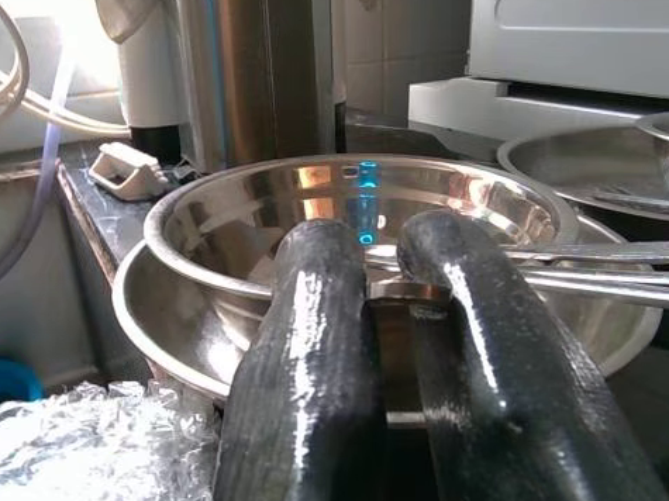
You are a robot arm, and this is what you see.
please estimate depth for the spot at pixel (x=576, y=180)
34.8 centimeters
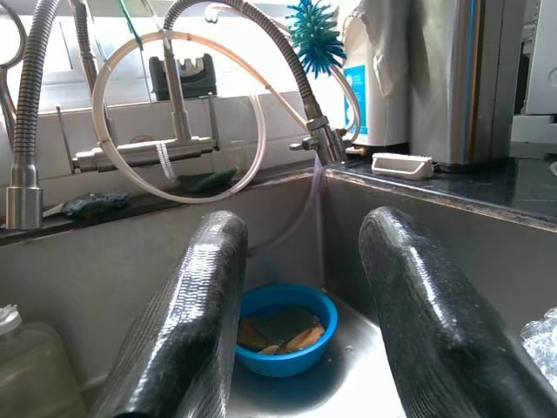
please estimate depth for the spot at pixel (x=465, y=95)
43.3 centimeters
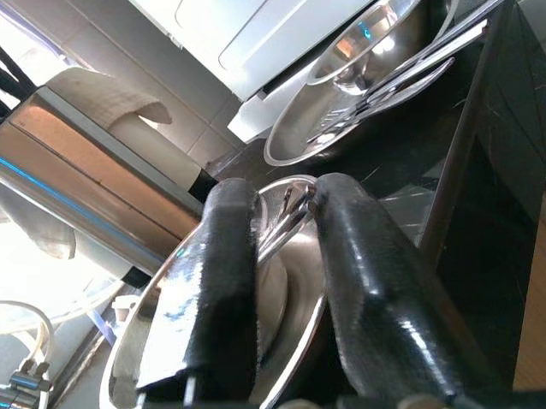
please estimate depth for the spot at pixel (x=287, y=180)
20.6 centimeters
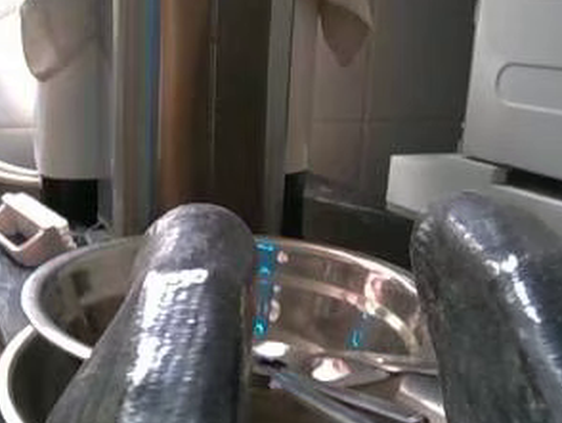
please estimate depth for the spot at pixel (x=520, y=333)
6.8 centimeters
